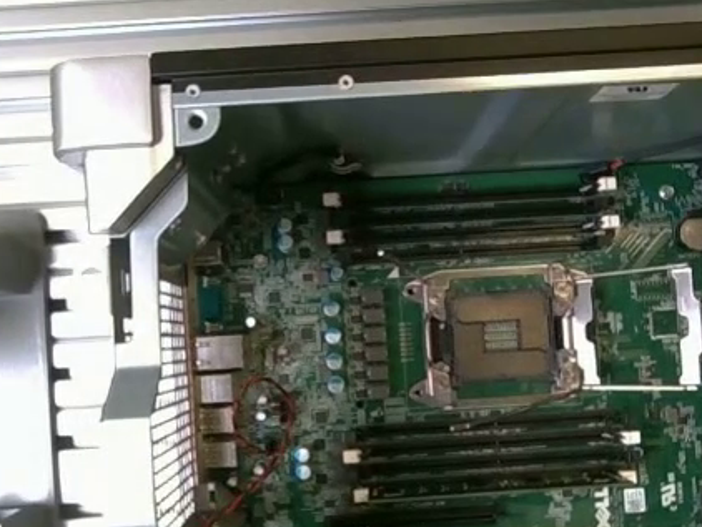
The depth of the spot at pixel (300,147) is 29.8 cm.
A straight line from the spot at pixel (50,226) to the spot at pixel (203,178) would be 17.1 cm long.
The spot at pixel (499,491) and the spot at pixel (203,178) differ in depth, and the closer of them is the spot at pixel (203,178).
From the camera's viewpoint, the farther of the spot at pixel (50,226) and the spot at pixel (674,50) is the spot at pixel (50,226).
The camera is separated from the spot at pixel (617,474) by 33.7 cm.
